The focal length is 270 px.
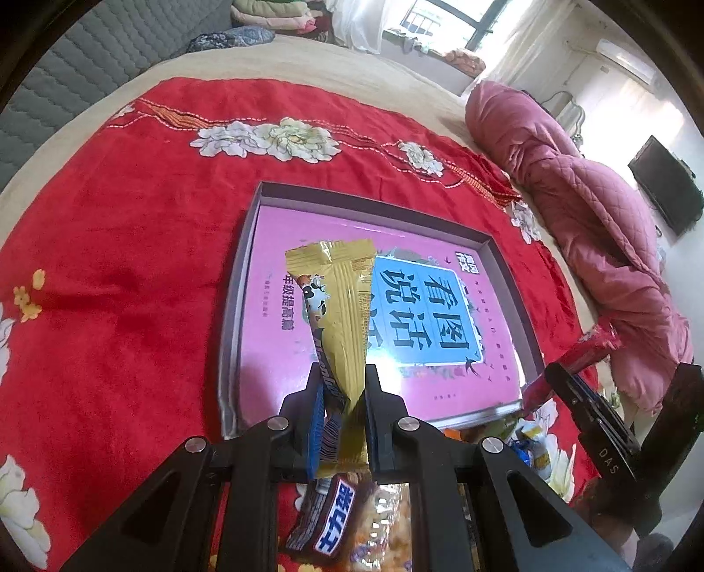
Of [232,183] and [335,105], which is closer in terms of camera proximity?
[232,183]

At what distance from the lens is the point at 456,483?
2.03 inches

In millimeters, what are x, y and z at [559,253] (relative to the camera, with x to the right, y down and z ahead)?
(552, -124, 537)

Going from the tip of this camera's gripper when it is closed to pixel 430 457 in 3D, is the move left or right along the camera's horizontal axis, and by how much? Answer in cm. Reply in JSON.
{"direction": "right", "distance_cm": 2.3}

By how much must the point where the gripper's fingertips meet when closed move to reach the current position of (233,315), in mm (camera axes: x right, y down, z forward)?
(-77, -25, 43)

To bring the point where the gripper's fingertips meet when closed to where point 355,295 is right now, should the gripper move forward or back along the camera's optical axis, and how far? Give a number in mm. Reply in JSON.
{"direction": "back", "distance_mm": 20}

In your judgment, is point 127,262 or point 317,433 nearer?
point 317,433

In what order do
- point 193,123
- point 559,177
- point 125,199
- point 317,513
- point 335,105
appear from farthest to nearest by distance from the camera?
point 559,177 → point 335,105 → point 193,123 → point 125,199 → point 317,513

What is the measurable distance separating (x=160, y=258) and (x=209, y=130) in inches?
9.28

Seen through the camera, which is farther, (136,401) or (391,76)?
(391,76)

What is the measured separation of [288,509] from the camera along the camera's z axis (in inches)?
5.32

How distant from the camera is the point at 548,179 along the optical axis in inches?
21.84

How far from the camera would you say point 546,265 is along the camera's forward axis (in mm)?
456

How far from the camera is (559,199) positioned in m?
0.554

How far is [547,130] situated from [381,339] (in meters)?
0.818

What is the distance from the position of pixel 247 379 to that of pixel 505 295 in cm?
30.2

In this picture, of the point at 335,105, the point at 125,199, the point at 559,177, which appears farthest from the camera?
the point at 559,177

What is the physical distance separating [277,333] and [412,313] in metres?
0.126

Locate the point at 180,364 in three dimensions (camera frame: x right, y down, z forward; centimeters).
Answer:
(-11.5, 4.4, 15.9)

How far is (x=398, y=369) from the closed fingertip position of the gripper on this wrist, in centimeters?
9.6

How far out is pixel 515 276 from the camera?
34.5 centimetres

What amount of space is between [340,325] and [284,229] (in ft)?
0.581

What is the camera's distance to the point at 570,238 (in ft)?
1.703

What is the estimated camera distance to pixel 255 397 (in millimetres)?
166

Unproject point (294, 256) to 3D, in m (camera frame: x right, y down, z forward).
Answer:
(-0.023, -0.020, 0.119)

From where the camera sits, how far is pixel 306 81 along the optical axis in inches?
20.06

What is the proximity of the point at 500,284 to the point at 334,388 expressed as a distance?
0.965ft
